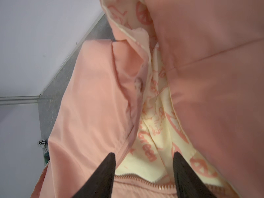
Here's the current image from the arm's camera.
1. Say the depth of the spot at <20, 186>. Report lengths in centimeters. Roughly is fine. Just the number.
56
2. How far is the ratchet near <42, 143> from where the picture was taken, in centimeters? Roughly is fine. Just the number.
54
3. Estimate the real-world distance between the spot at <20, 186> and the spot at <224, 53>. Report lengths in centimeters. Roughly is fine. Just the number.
84
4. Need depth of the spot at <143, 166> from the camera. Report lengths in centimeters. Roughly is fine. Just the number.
14
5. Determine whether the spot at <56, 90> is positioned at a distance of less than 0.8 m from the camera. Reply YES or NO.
YES
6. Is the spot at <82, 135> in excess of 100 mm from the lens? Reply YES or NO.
YES
